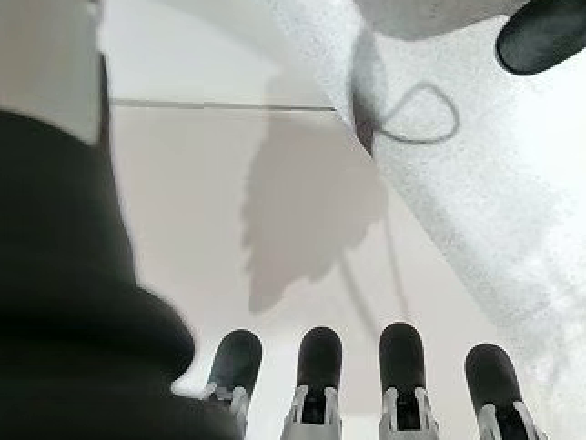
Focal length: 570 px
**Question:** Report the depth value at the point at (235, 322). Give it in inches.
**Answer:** about 8 inches

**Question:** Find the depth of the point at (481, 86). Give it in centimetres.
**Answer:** about 56 centimetres

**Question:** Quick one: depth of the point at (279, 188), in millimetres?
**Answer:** about 306 millimetres

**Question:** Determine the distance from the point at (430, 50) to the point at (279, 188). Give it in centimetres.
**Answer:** about 34 centimetres

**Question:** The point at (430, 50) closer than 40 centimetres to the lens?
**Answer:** no

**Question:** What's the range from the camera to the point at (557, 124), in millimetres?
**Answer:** about 550 millimetres

